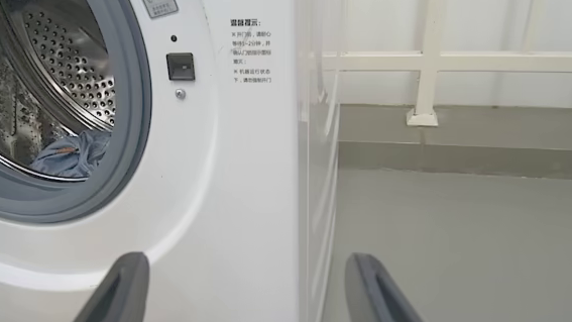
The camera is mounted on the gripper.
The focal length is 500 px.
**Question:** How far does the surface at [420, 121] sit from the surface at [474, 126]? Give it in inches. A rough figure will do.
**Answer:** 4 inches.

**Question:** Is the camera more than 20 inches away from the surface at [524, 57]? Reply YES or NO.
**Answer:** YES.

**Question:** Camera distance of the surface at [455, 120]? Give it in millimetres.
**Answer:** 1150 millimetres.

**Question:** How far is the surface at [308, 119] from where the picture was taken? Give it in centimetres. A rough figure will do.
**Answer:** 39 centimetres.

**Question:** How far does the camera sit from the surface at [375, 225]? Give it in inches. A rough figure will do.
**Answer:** 36 inches.

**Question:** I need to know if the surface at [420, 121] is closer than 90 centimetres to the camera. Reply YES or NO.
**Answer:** NO.

